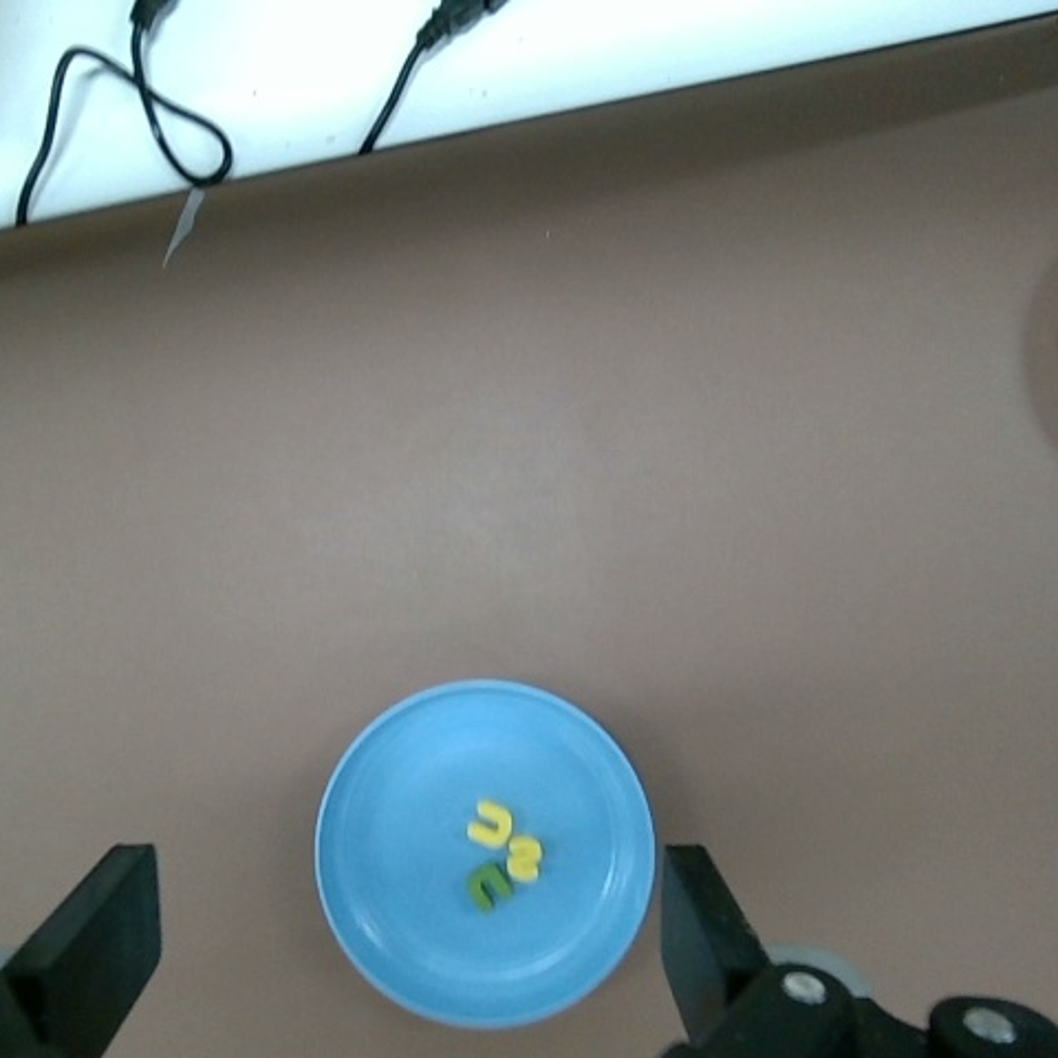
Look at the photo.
The blue plate is approximately 195 mm in width.
The image puts the blue plate at a depth of 517 mm.
